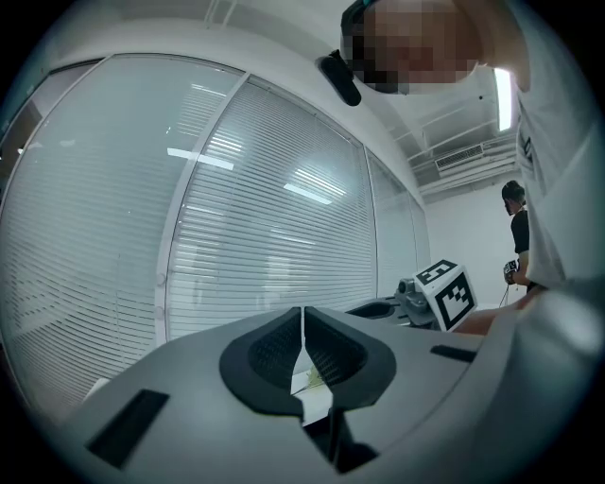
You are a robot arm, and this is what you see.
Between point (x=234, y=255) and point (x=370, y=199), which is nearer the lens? point (x=234, y=255)
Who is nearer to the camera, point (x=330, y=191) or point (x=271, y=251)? point (x=271, y=251)
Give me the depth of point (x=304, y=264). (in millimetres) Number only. 608
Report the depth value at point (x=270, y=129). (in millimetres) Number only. 605
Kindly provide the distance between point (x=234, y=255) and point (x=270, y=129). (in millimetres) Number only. 639
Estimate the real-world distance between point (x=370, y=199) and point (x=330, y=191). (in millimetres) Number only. 421
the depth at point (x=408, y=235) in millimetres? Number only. 1431
